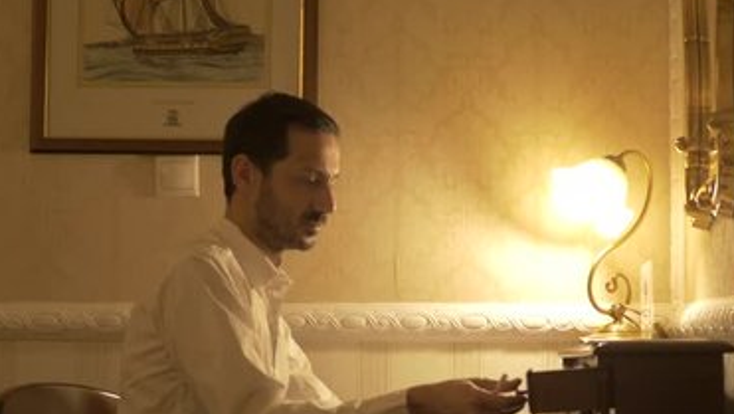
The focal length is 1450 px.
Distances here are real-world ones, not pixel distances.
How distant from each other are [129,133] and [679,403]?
5.55 ft

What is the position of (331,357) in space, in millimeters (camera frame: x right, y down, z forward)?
(-91, 385, 3726)

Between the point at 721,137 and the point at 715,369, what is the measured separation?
0.50 meters

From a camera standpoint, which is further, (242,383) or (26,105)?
(26,105)

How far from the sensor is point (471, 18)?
12.5ft

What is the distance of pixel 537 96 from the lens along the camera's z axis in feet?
12.4

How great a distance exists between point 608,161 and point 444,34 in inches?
22.7

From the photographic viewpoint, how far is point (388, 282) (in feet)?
12.3

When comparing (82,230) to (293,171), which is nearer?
(293,171)

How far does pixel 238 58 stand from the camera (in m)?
3.81

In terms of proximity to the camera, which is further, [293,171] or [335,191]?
[335,191]

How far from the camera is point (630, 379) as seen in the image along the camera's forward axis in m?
2.74

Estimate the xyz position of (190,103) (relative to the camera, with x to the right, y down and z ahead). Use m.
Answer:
(-0.46, -0.27, 3.80)

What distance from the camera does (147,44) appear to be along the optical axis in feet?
12.6

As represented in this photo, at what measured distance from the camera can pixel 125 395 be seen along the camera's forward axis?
8.23 feet

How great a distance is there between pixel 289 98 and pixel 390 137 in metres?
1.09

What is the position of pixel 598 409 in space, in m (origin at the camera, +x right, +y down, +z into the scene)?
(0.44, 0.38, 2.74)

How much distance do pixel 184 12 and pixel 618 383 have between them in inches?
65.7

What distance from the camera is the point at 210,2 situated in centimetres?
383

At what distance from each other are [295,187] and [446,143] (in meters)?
1.18

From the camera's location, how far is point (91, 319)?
372cm
